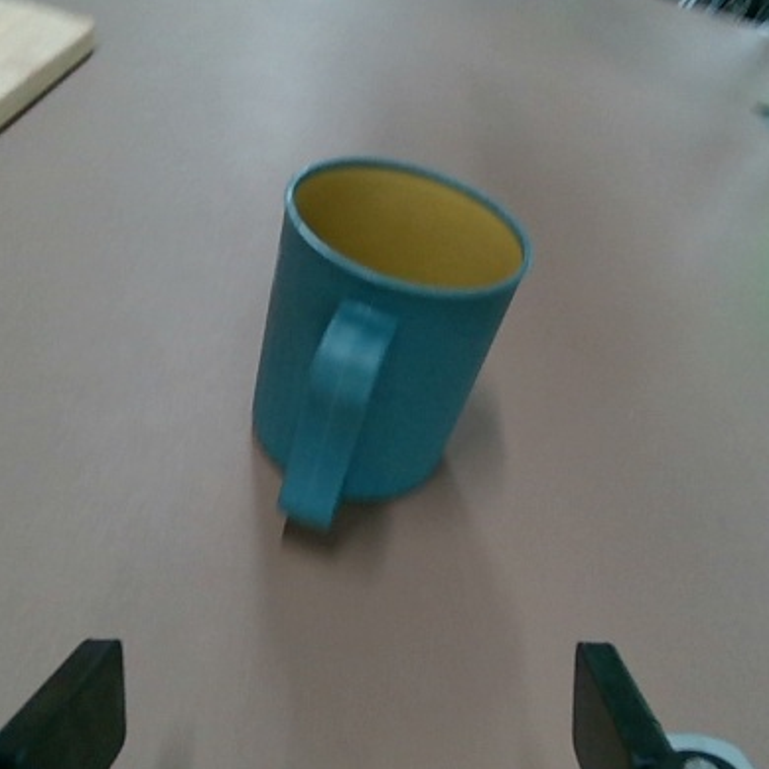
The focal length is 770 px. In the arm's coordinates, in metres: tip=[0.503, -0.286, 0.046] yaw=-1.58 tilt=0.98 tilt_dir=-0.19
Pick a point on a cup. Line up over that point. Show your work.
Cup: at (422, 316)
Going straight down, the gripper lands at: (310, 761)
Gap right in the image ≈ 0.012 m
Gap up in the image ≈ 0.093 m
Image right, in the arm's axes = (cos(yaw), sin(yaw)) = (cos(-1.58), sin(-1.58)) = (-0.009, -1.000)
Image up, in the arm's axes = (-sin(yaw), cos(yaw)) = (1.000, -0.009)
Move = gap right * image right + gap up * image up = 0.012 * (-0.009, -1.000) + 0.093 * (1.000, -0.009) = (0.093, -0.013) m
New position = tip + move = (0.503, -0.286) + (0.093, -0.013) = (0.596, -0.299) m
Length of the move = sqrt(0.093^2 + (-0.013)^2) = 0.094 m
Already lined up (within 0.02 m)? 0.094 >= 0.02, so no
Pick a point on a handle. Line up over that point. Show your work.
Handle: at (348, 359)
Going straight down, the gripper lands at: (310, 761)
Gap right in the image ≈ -0.008 m, ignoring height (the point only appears right of the landing spot because of the viewpoint)
Gap up in the image ≈ 0.078 m
Image right, in the arm's axes = (cos(yaw), sin(yaw)) = (cos(-1.58), sin(-1.58)) = (-0.009, -1.000)
Image up, in the arm's axes = (-sin(yaw), cos(yaw)) = (1.000, -0.009)
Move = gap right * image right + gap up * image up = -0.008 * (-0.009, -1.000) + 0.078 * (1.000, -0.009) = (0.078, 0.007) m
New position = tip + move = (0.503, -0.286) + (0.078, 0.007) = (0.581, -0.279) m
Length of the move = sqrt(0.078^2 + 0.007^2) = 0.078 m
Already lined up (within 0.02 m)? 0.078 >= 0.02, so no
